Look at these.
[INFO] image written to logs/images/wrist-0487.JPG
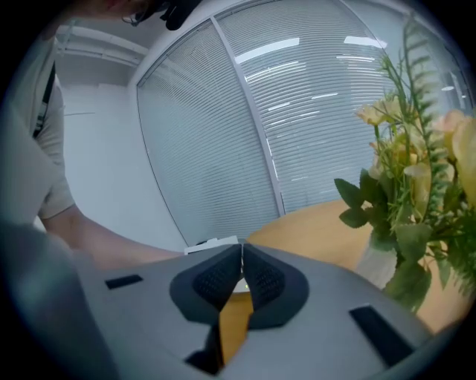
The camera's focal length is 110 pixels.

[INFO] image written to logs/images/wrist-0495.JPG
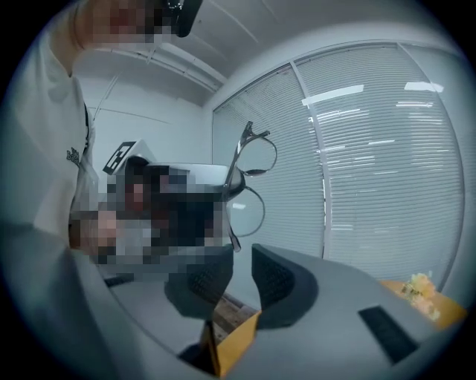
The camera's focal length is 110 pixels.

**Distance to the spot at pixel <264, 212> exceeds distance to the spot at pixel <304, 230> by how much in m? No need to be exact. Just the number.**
0.18

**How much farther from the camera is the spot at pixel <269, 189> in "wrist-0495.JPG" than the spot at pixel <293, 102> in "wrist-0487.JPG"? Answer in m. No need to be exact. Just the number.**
0.33

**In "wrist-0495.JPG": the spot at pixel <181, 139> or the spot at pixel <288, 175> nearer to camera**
spot at pixel <288, 175>

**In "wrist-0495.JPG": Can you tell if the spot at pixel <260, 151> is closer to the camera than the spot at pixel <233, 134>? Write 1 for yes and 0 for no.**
1

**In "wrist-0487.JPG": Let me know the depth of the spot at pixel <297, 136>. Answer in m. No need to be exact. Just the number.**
0.54

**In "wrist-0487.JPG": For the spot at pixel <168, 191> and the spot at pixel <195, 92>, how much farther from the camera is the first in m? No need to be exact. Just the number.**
0.37

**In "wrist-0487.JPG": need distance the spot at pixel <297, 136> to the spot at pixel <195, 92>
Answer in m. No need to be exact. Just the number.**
0.73

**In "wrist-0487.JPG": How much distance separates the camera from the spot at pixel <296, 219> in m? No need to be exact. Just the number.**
0.46

